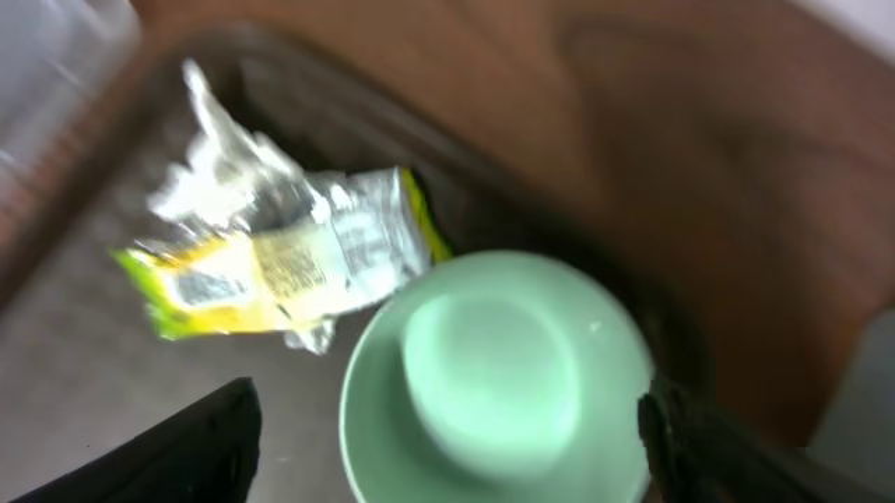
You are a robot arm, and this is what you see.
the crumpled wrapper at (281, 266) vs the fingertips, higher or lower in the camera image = higher
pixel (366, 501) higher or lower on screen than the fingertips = lower
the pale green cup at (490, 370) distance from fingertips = 5.0 inches
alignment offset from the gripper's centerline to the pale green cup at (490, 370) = right 0.9 inches; down 2.8 inches
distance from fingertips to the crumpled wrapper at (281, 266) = 4.2 inches
